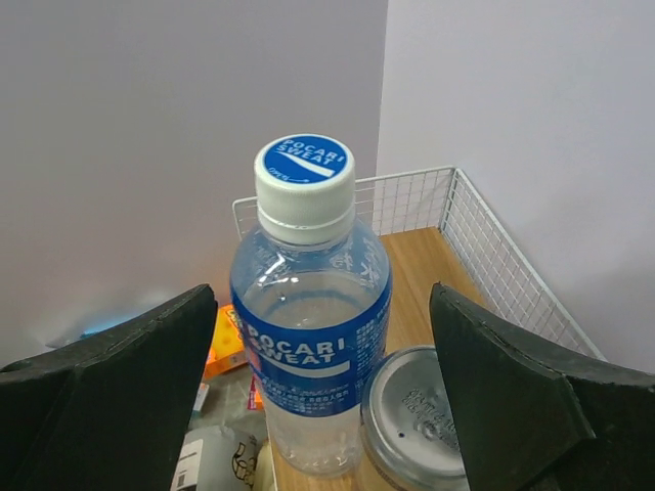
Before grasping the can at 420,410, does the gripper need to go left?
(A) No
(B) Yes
A
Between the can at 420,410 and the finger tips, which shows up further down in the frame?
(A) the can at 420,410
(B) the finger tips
A
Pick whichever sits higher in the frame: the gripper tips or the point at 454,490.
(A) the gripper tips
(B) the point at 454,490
A
